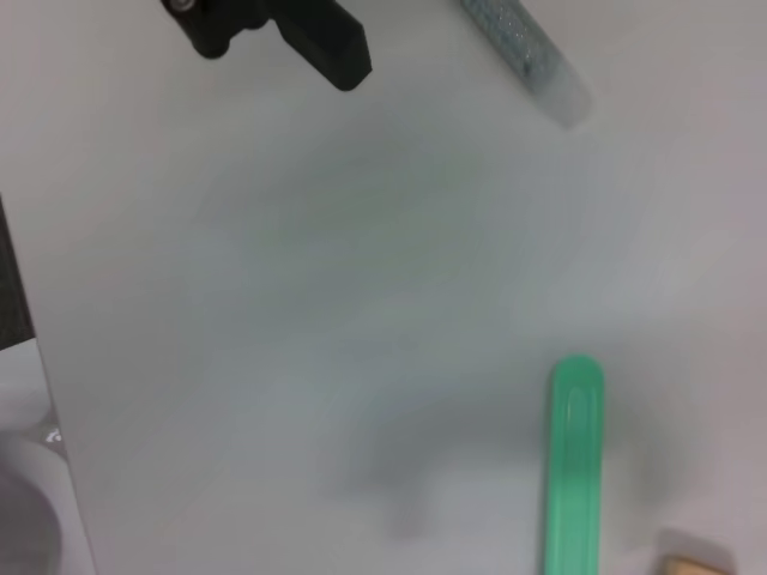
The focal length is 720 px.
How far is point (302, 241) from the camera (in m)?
0.243
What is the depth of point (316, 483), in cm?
23.1
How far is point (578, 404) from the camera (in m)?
0.225
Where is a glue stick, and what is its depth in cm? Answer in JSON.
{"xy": [524, 55], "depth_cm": 23.9}
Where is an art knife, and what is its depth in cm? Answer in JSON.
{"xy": [573, 467], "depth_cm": 22.2}
